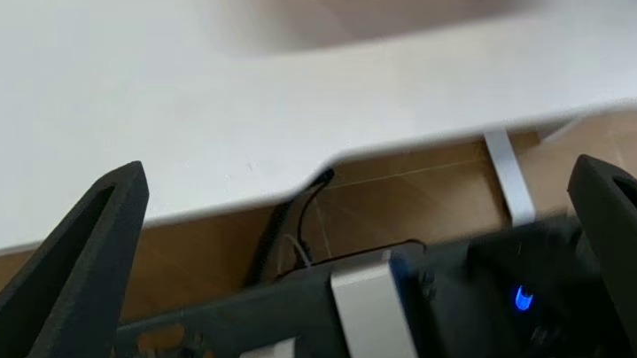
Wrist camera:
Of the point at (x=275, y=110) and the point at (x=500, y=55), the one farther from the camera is the point at (x=500, y=55).
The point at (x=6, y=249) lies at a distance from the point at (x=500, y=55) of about 452 mm.
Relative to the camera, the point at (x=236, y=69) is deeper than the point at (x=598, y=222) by 362 mm.
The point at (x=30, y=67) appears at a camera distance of 438 mm.
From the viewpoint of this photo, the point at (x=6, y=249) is 393 mm away.
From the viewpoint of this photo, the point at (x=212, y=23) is 487 mm away.
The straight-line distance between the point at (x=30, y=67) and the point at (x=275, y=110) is 189 mm.
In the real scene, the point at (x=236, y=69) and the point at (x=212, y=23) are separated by 47 mm, point to point.
